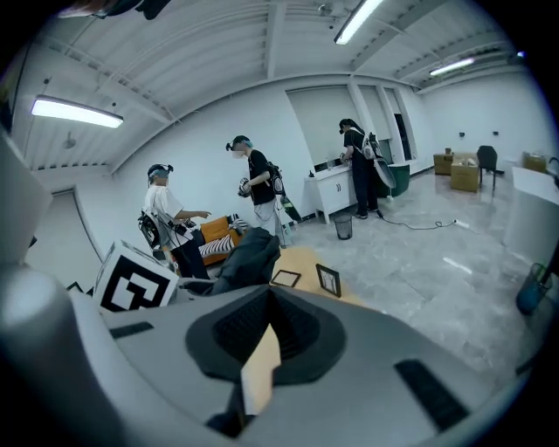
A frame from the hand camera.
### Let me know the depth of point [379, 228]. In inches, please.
Around 55.3 inches.

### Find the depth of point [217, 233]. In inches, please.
It's 84.0 inches away.

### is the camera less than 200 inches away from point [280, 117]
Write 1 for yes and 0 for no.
1

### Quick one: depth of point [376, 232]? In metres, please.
I'd estimate 1.369 metres.

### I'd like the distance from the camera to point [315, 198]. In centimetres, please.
215.3 centimetres, roughly.

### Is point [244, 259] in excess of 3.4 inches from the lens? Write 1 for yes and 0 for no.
1

